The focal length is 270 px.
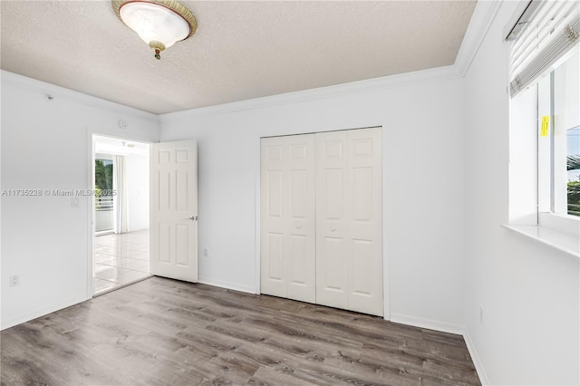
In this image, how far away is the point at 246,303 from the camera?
11.0ft

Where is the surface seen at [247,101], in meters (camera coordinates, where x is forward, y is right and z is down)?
(3.68, -0.57, -1.22)

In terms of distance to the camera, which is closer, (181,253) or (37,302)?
(37,302)

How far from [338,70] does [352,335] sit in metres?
2.59

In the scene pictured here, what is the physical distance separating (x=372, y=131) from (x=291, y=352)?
232 centimetres

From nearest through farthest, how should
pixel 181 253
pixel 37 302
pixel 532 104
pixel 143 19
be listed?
pixel 532 104, pixel 143 19, pixel 37 302, pixel 181 253

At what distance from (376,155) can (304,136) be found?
912mm

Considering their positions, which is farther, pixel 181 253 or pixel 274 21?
pixel 181 253

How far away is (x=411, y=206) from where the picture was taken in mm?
2820

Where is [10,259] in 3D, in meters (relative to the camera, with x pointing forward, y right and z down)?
(2.80, -2.86, 0.68)

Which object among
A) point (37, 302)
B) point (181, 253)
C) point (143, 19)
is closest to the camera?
point (143, 19)

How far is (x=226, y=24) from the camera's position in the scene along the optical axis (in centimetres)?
195

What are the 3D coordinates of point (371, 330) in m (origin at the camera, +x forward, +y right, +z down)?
(2.70, 0.80, 1.35)

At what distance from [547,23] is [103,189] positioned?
9.52 m

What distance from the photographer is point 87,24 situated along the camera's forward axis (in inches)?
76.8

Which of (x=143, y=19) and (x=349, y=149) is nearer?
(x=143, y=19)

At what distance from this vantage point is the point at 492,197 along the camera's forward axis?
1772 millimetres

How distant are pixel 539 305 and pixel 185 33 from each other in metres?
2.53

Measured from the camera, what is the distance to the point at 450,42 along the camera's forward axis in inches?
86.9

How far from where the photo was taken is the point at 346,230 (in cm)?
315

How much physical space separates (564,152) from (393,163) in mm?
1688

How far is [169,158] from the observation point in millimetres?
4234

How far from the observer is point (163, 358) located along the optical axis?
225 centimetres
